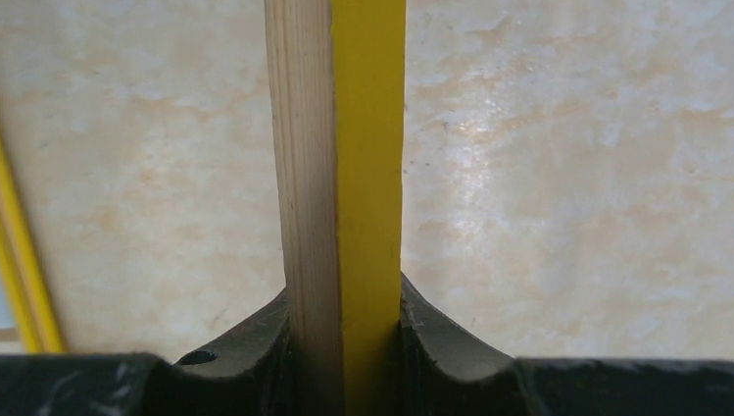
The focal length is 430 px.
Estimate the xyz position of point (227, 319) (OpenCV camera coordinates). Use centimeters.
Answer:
(-10.8, 8.7, 32.7)

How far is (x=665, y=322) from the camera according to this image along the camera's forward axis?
31.7cm

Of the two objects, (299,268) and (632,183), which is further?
(632,183)

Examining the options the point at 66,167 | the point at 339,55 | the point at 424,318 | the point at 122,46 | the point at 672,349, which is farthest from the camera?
the point at 672,349

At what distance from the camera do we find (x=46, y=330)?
32.9cm

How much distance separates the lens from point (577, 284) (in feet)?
1.01

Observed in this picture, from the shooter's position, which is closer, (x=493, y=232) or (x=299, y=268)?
(x=299, y=268)

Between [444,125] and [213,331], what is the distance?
0.23 meters

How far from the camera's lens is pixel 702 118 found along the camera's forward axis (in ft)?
0.88

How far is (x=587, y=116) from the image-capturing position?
0.27 metres

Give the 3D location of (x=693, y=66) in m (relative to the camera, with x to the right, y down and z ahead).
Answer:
(0.199, -0.087, 0.259)

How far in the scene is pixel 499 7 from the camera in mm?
252

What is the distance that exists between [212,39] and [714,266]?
0.38 m

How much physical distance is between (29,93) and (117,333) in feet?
0.61

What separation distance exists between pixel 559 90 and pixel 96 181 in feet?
1.04

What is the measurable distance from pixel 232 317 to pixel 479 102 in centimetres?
23.9

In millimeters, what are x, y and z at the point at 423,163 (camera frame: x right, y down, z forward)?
(38, -30, 283)

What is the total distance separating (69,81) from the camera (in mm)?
272

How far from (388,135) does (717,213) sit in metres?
0.32

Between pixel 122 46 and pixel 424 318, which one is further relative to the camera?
pixel 122 46

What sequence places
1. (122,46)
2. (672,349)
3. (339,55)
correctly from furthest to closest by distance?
(672,349) → (122,46) → (339,55)

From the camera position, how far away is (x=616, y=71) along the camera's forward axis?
26.2 centimetres

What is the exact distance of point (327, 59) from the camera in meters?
0.07
